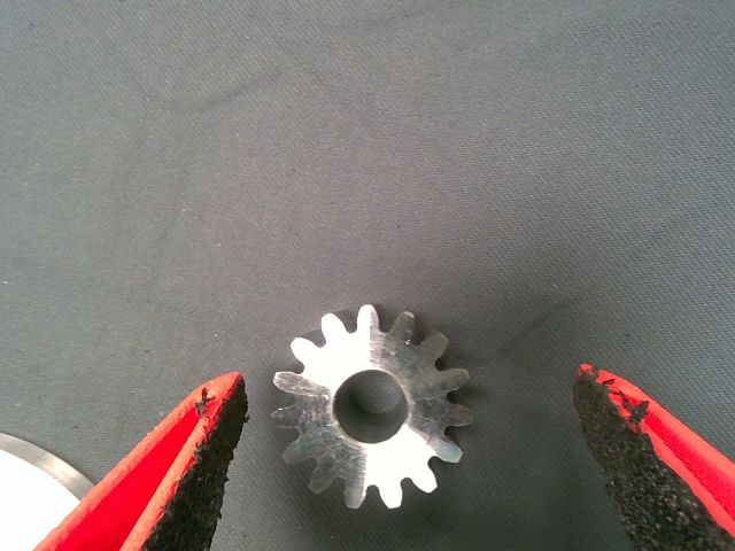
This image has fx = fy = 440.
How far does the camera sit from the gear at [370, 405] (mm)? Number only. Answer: 106
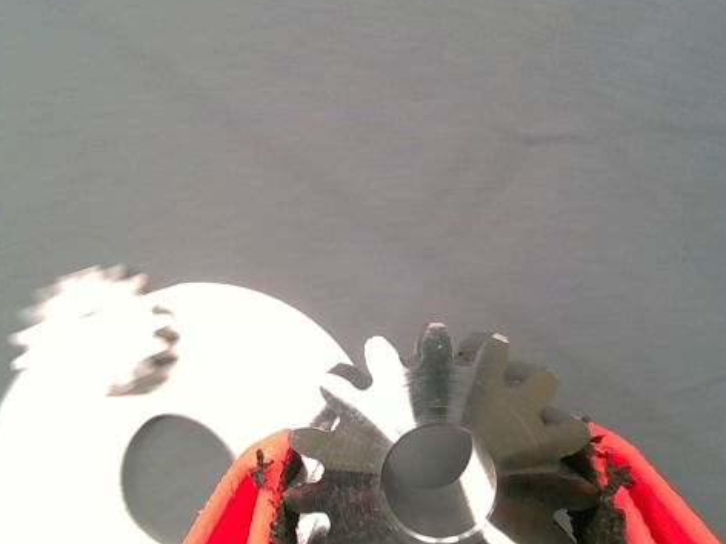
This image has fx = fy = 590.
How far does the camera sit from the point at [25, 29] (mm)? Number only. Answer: 232
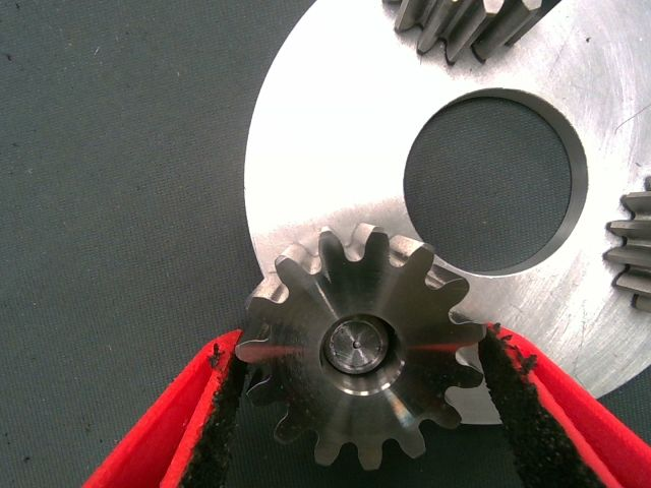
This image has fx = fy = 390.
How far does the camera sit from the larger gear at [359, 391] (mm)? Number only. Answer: 81
